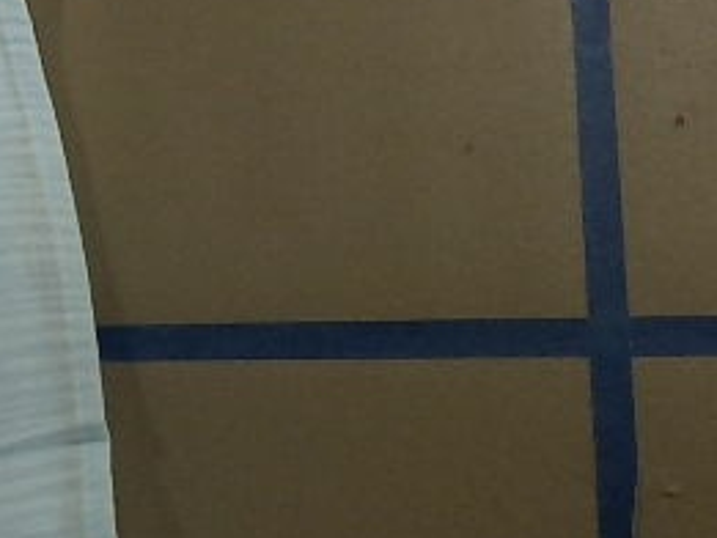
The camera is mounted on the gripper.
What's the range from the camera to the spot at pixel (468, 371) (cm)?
32.7 centimeters or so.

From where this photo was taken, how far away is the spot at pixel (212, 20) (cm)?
36.3 centimeters or so.

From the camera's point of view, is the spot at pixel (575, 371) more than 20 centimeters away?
yes

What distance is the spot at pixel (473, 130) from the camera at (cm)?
It's about 34.4 centimeters away.

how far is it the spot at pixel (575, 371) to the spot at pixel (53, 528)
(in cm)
Best guess: 13.7 centimeters.

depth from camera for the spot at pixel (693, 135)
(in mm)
Approximately 336 millimeters.

